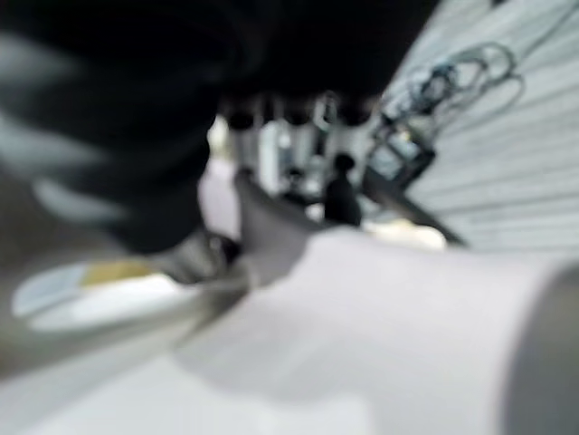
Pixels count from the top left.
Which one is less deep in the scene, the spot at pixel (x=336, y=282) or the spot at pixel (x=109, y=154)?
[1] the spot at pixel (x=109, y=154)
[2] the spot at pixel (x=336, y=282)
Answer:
1
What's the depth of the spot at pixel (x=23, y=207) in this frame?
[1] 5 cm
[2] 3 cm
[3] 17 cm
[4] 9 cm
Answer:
4
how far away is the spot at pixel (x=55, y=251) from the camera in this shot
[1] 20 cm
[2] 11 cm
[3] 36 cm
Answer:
2
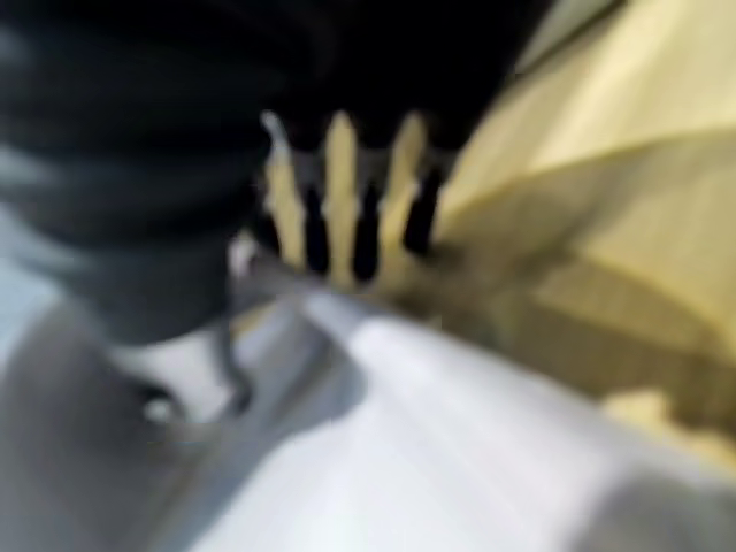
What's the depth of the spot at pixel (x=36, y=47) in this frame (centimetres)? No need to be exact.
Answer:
4 cm
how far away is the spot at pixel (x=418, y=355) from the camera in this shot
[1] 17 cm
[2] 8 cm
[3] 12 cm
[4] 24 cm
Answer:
2
